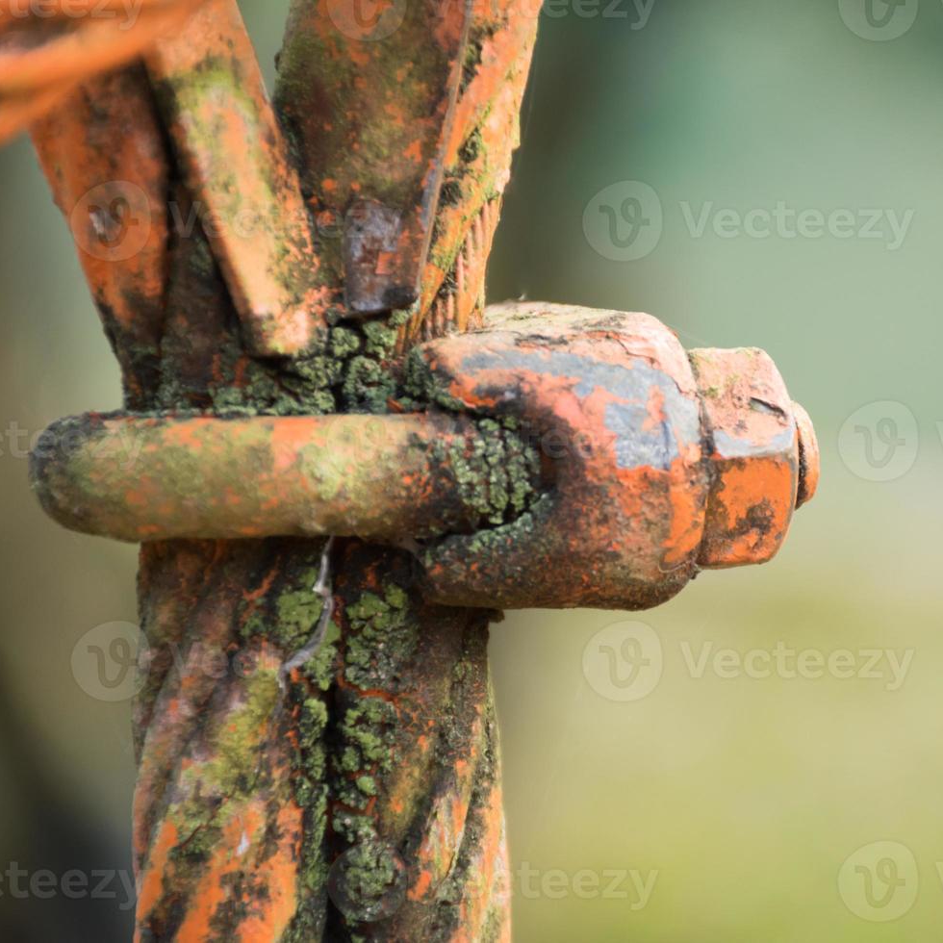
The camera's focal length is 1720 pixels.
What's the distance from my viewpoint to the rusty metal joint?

I'd say 15 cm.

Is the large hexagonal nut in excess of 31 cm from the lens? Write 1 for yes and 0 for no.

0

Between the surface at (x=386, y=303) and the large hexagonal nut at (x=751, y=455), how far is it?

I get 4 cm.

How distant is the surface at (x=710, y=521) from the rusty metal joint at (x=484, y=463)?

Around 2 cm.

